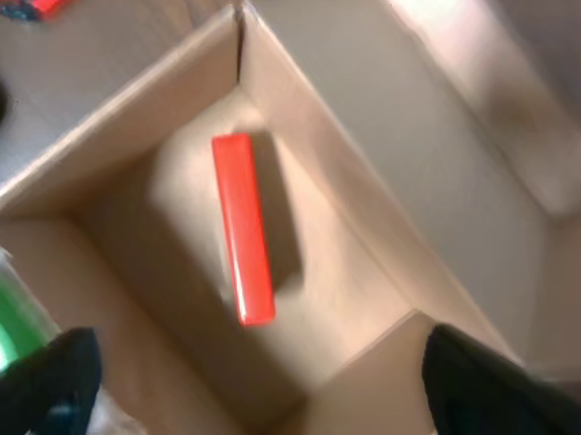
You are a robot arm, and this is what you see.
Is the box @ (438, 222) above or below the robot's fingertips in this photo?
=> Above.
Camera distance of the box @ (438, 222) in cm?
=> ~18.2 centimeters.
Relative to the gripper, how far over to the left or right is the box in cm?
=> 7.5 centimeters to the right.
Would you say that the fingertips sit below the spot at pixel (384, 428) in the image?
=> No.
